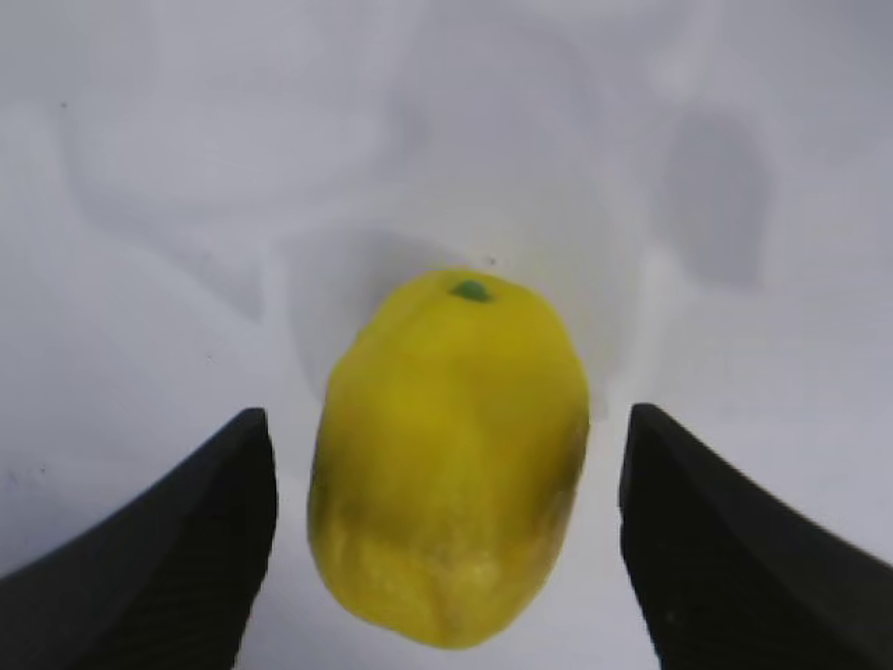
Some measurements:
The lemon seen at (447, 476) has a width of 4.5 cm.
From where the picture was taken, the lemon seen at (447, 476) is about 10.4 cm away.
